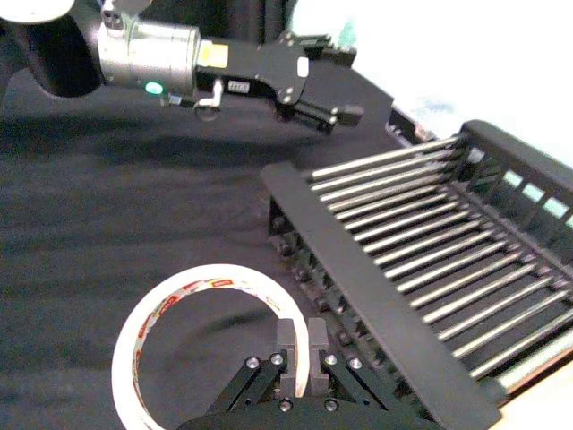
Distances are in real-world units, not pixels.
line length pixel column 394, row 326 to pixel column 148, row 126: 17 inches
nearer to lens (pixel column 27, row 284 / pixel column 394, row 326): Pixel column 394, row 326
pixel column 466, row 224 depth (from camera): 15 inches
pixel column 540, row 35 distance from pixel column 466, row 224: 9 inches
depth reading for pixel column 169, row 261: 13 inches
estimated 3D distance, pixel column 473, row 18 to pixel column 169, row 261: 19 inches
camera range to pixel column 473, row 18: 18 inches
